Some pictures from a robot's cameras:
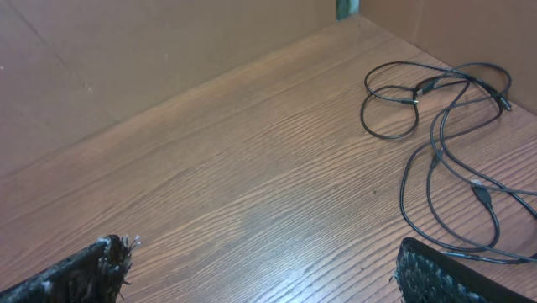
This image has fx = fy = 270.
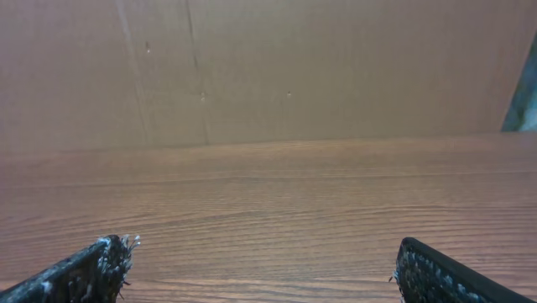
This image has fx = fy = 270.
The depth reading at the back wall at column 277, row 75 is 23 inches.
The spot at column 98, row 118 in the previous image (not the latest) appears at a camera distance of 27 inches.
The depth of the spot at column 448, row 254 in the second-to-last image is 15 inches.
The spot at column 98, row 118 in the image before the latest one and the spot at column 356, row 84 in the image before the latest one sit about 25 inches from each other.
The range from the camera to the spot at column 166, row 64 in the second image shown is 23 inches.
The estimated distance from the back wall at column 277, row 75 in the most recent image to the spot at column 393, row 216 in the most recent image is 14 inches.
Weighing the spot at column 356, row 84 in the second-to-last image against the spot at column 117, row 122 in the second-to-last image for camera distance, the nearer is the spot at column 356, row 84 in the second-to-last image.
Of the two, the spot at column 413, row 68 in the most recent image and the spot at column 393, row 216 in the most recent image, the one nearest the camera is the spot at column 393, row 216 in the most recent image.
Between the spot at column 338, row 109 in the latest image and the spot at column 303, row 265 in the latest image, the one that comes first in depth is the spot at column 303, row 265 in the latest image.
